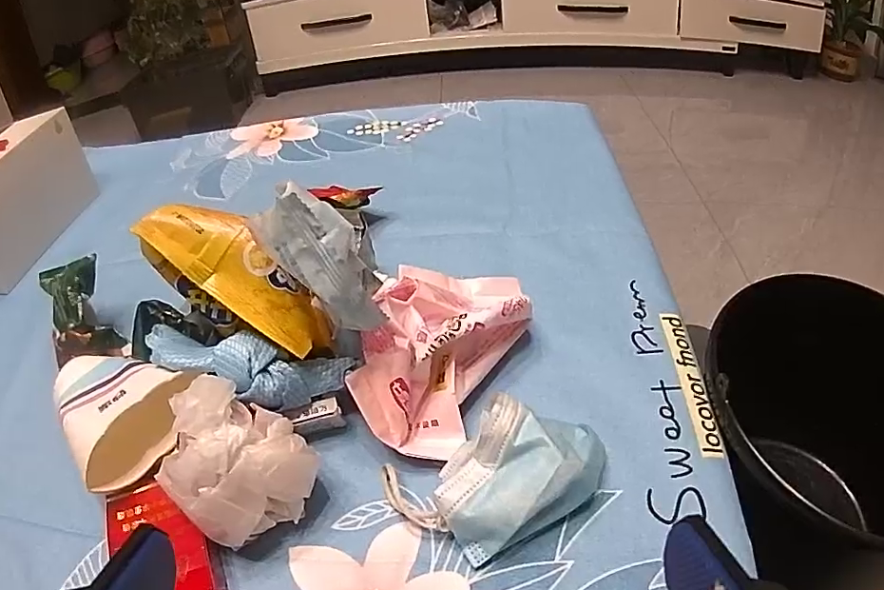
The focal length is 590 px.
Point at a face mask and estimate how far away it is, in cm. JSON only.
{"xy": [520, 479], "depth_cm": 24.8}
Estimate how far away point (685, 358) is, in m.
0.325
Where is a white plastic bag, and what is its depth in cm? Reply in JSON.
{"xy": [240, 469], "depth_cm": 24.0}
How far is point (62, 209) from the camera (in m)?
0.530
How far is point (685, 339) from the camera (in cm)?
33.7
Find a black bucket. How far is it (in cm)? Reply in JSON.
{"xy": [853, 417], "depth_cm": 38.2}
